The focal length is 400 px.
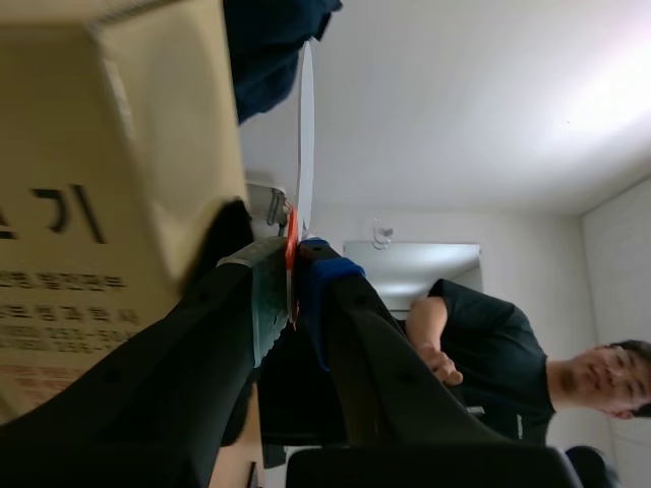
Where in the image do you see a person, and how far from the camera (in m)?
[508,345], 0.963 m

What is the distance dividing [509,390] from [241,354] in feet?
3.31

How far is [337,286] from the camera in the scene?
9.5 centimetres

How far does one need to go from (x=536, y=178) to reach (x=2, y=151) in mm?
2232

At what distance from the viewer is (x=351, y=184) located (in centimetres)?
224.3

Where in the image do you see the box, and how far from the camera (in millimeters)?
(101, 184), 110 millimeters

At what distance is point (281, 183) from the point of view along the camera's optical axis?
224.3 centimetres

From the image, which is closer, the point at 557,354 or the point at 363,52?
the point at 363,52

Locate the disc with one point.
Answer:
[303, 131]

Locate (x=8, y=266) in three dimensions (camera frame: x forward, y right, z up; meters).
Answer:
(0.131, -0.108, -0.008)

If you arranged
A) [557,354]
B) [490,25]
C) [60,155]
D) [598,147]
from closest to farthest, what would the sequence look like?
1. [60,155]
2. [490,25]
3. [598,147]
4. [557,354]

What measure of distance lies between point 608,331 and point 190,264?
8.725 feet

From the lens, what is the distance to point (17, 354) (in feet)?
0.53

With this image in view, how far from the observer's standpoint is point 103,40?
90mm

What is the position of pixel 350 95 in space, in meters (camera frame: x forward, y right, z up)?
(1.495, 0.069, 0.553)

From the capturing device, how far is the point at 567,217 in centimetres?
244.3

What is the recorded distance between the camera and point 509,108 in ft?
4.89

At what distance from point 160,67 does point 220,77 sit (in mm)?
56

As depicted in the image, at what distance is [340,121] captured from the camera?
65.54 inches

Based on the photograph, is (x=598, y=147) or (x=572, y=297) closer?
(x=598, y=147)
